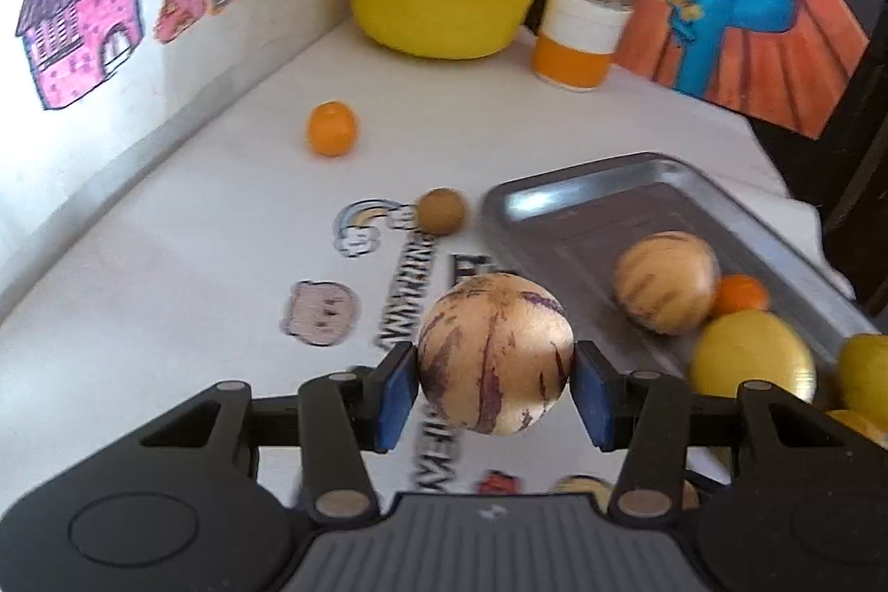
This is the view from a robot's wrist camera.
**Suppose the wrist-camera picture is spun 180 degrees. Of the striped melon or the orange-and-white cup, which ends up closer to the image's top?**
the striped melon

**If the loose orange at (332, 127) tows the orange-and-white cup behind it, which way is the pair heading in the image, left or right?**
left

**Would it be a mistake to describe the loose orange at (332, 127) as being to the right of the orange-and-white cup in this photo?**
yes

**If a cord tied at the lens exactly reached the orange-and-white cup, would it be too short for the striped melon?**
no

**Which half of the picture (left or right) would you mask so that the part of the metal tray at (601, 193) stays visible?**
left

**If a photographer sorted just the striped melon and the orange-and-white cup into near and far layers, would the orange-and-white cup go in the foreground or the background?**
the background

